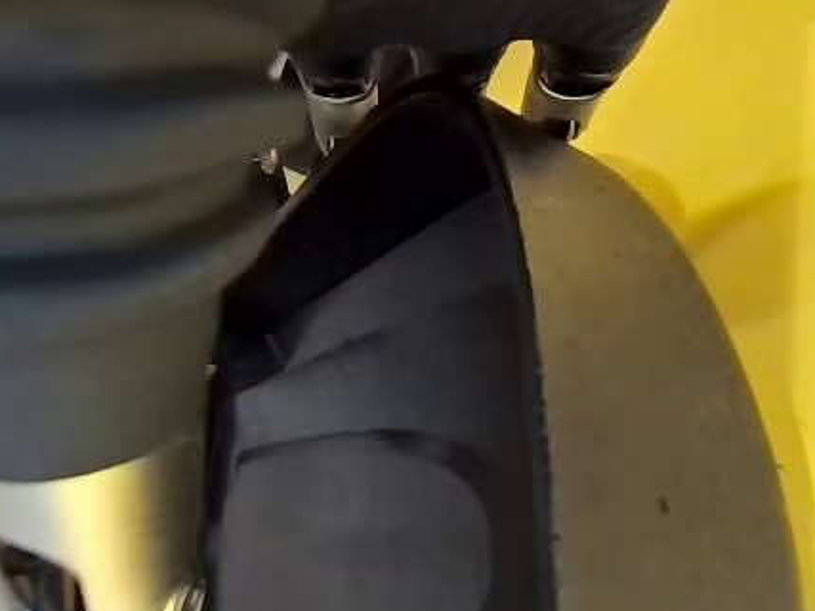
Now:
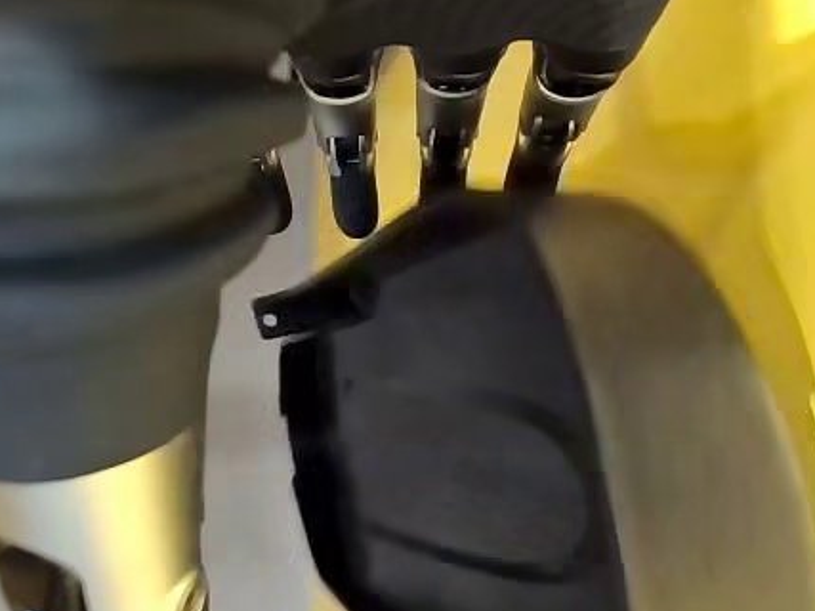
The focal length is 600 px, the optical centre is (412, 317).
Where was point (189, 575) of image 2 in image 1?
on the gripper
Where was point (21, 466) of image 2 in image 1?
on the gripper
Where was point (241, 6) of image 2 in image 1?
on the gripper
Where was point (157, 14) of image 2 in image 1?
on the gripper
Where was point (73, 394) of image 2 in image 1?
on the gripper
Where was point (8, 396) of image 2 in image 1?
on the gripper
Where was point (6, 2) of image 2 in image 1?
on the gripper
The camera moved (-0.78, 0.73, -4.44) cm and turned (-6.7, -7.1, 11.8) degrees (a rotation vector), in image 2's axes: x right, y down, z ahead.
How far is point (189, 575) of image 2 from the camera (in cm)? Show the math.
Match in image 1: it moves with the camera, so can't triangulate
Depth ≈ 9.1 cm
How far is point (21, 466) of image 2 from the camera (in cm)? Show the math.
Match in image 1: it moves with the camera, so can't triangulate
Depth ≈ 6.5 cm
